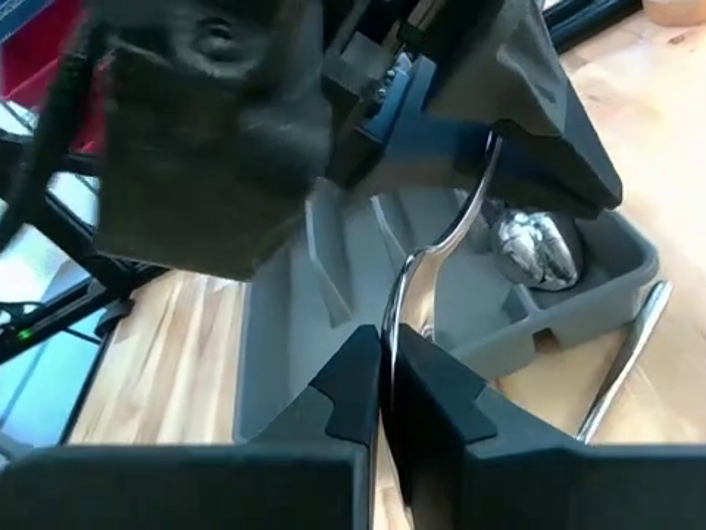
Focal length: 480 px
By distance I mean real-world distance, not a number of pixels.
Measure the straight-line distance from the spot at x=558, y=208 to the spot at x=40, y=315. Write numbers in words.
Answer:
seventy-five centimetres
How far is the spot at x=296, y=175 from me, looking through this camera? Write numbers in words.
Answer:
eight centimetres
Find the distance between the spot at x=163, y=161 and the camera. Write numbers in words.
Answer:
eight centimetres
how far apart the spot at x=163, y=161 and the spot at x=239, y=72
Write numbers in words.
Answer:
two centimetres
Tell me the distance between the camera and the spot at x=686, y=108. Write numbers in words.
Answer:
thirty-four centimetres
